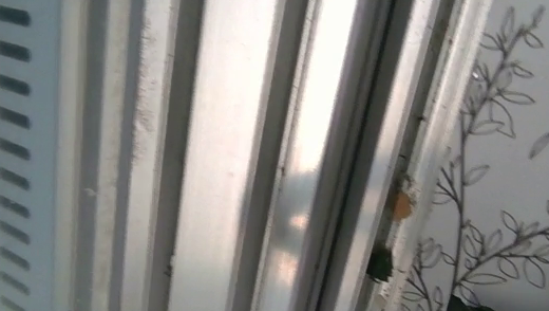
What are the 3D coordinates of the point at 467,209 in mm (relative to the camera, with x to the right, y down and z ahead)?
(42, 12, 98)

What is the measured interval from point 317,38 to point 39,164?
0.107 m

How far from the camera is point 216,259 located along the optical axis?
0.128m

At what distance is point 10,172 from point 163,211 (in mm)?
69

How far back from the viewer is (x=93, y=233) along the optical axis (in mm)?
149

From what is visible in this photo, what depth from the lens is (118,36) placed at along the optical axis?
0.424 feet

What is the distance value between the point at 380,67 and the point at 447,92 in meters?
0.015

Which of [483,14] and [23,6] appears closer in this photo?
[483,14]

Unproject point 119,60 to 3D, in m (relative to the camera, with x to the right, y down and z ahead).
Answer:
(-0.044, -0.027, 0.131)

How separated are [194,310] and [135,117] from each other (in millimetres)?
60

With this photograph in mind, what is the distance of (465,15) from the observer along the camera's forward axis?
0.092 metres

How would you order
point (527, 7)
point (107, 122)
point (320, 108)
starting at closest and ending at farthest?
1. point (527, 7)
2. point (320, 108)
3. point (107, 122)

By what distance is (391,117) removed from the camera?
4.03 inches

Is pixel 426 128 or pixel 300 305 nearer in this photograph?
pixel 426 128

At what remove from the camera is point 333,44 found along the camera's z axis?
0.103m

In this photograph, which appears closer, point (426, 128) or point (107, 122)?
point (426, 128)

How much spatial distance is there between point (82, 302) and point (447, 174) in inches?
5.11

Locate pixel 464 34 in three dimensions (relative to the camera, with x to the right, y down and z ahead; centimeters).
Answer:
(3.8, -2.4, 9.3)

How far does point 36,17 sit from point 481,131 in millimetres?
131

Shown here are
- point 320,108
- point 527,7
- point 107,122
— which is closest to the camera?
point 527,7

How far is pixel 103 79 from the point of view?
13.4 centimetres

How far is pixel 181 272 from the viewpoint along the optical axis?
13.5 centimetres

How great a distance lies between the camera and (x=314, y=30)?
0.343 feet
